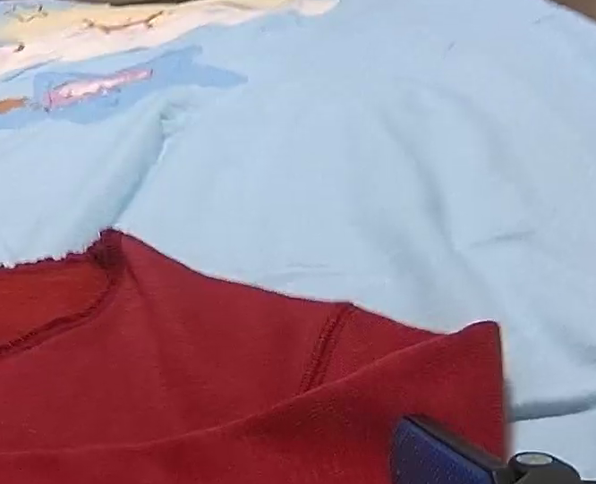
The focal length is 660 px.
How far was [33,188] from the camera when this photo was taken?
37.5cm

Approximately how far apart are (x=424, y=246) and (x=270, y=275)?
66 mm

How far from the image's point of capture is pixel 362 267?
0.878 feet

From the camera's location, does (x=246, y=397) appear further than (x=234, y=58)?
No

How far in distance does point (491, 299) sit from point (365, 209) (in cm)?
8.9

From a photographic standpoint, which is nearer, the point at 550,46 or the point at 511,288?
the point at 511,288

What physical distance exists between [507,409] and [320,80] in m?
0.370

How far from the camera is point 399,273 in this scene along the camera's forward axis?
0.262 m

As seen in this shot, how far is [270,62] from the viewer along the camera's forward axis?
604 mm

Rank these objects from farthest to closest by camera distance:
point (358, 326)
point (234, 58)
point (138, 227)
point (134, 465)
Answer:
point (234, 58), point (138, 227), point (358, 326), point (134, 465)

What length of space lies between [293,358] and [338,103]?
0.913ft

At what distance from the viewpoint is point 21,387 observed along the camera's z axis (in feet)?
0.653

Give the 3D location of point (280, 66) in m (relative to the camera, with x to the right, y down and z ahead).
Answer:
(-0.013, -0.157, 0.585)

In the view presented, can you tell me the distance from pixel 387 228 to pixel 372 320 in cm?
8.0

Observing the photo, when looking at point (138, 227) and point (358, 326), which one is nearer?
point (358, 326)

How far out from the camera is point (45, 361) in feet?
0.693

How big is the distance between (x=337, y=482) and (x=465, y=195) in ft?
0.615

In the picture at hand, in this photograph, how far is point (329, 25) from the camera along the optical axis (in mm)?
759

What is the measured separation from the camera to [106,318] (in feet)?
0.763

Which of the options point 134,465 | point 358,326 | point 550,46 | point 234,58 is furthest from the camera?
point 234,58

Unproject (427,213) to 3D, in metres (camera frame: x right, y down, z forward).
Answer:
(0.060, -0.013, 0.302)

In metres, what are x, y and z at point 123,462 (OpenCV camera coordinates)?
(-0.044, 0.058, 0.164)

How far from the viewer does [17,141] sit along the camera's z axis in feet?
1.533
